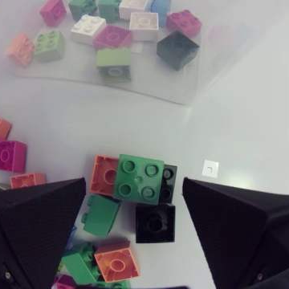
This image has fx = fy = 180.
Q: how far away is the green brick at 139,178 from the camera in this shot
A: About 4.9 in
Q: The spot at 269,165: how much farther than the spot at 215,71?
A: About 2.6 in
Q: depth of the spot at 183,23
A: About 2.7 in
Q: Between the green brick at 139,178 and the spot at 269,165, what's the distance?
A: About 5.8 in
